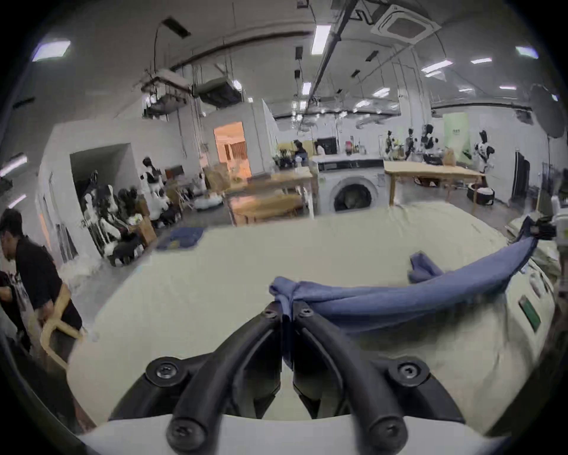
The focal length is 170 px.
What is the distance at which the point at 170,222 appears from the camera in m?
2.913

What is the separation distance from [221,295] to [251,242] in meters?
0.327

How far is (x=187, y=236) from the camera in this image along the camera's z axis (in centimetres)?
82.1

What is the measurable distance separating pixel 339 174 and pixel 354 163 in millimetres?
150

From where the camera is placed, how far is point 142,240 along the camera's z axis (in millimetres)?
2076

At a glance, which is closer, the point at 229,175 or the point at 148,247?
the point at 229,175

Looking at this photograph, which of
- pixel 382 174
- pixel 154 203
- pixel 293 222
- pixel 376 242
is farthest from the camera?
pixel 154 203

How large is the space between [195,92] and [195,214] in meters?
3.713

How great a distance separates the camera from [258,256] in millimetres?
636

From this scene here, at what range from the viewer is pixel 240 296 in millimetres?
449

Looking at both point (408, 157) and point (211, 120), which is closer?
point (408, 157)

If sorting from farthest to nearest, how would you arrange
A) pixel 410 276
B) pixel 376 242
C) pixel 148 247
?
pixel 148 247 → pixel 376 242 → pixel 410 276

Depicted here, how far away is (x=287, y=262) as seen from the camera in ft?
1.916

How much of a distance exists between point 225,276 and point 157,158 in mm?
5273

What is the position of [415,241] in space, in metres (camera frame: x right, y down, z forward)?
(0.529, 0.056, 0.548)

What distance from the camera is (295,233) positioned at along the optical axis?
0.776 metres

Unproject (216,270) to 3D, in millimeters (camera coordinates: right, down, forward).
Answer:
(-250, 155, 578)

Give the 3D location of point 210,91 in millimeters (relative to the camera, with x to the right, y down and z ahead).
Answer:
(-2133, -3931, 3516)

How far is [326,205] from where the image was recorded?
52.87 inches

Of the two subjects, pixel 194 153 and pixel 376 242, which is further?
pixel 194 153

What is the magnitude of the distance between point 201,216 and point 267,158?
3578 mm

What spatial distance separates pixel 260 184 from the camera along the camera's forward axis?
4.400 ft

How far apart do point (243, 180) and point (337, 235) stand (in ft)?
3.679
